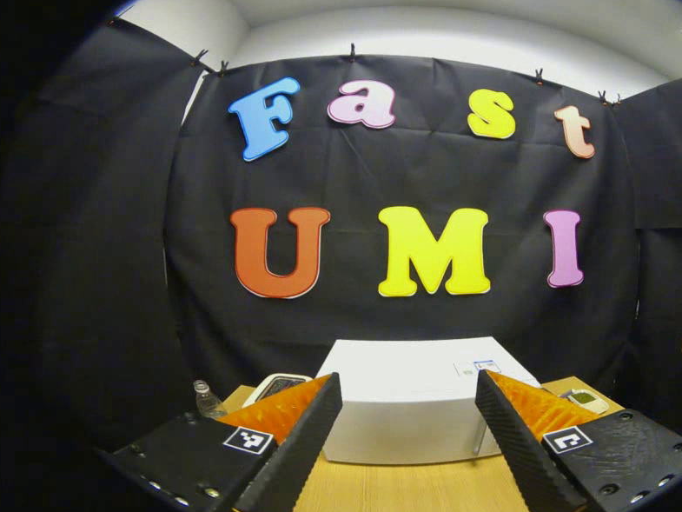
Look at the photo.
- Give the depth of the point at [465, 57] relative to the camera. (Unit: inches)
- about 28.7 inches
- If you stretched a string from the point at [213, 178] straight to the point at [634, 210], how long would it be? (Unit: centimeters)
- about 151.1 centimeters
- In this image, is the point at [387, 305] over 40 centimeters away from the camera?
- yes
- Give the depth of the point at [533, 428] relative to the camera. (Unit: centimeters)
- about 6.4 centimeters
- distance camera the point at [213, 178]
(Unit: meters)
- about 0.805 meters
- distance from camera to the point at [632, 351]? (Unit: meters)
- about 0.540 meters
